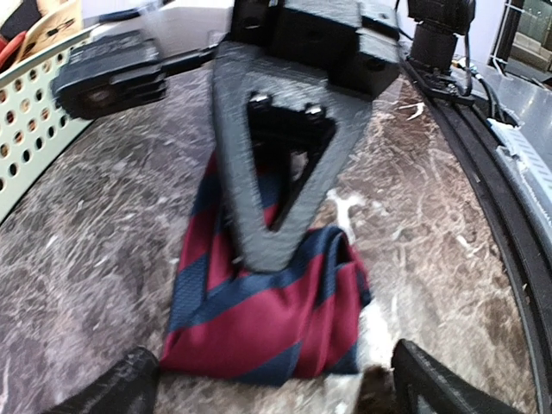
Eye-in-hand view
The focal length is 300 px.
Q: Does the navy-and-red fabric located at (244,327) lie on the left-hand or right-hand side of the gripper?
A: left
